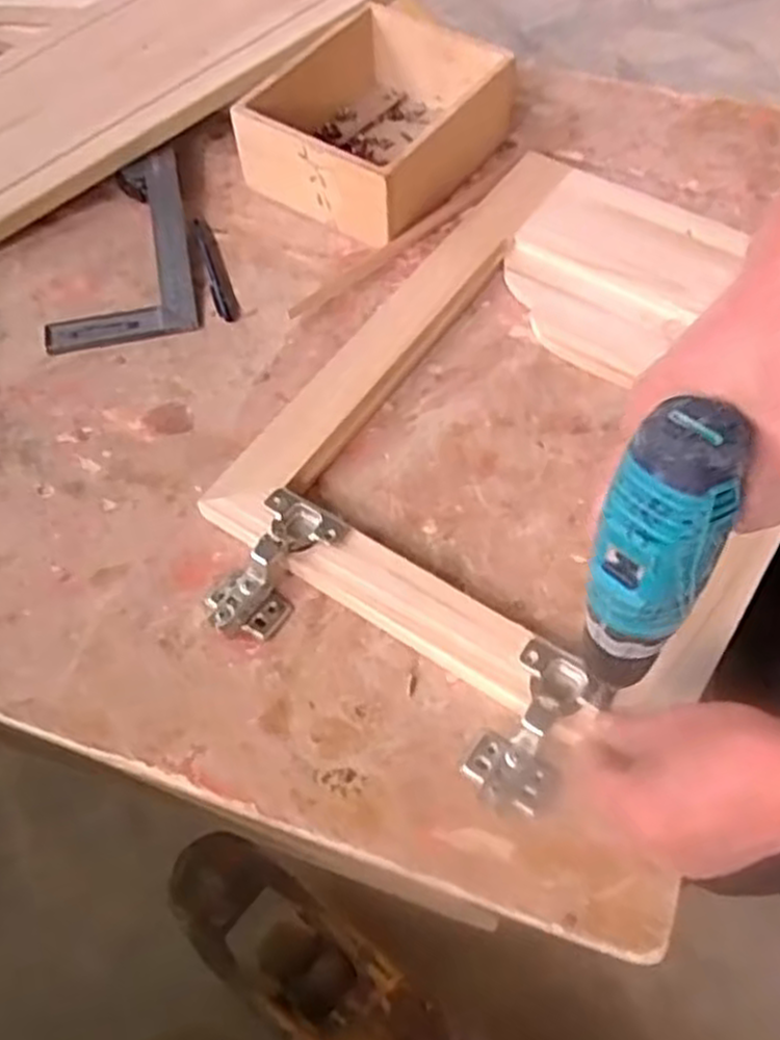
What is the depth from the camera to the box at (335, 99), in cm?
76.9
